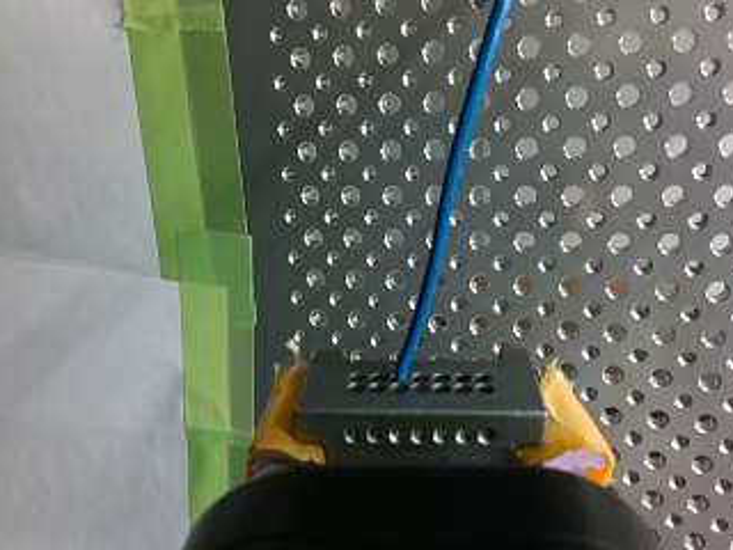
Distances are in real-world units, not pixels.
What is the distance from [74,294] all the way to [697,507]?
1.089 ft

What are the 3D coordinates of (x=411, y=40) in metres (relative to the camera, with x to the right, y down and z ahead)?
(0.019, -0.099, 0.295)

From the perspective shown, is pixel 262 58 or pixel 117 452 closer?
pixel 262 58

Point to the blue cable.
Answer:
(450, 207)

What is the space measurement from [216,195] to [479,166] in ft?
0.421

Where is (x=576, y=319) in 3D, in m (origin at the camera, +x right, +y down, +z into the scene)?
(0.094, 0.020, 0.302)

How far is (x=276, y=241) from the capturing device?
336mm

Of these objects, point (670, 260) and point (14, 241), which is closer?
point (670, 260)

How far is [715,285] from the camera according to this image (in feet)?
0.937

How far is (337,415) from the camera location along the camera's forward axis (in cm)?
10.7

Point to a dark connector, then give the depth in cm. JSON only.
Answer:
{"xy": [420, 399], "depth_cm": 10.9}

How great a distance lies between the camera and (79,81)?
1.142ft

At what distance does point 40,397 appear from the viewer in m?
0.411

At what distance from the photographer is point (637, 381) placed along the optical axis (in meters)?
0.301

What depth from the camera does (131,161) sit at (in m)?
0.349

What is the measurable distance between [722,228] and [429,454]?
22.1 cm

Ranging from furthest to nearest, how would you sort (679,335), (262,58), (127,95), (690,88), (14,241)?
(14,241) > (127,95) > (262,58) > (679,335) > (690,88)

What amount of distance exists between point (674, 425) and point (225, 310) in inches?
8.71

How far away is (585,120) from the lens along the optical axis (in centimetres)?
28.2
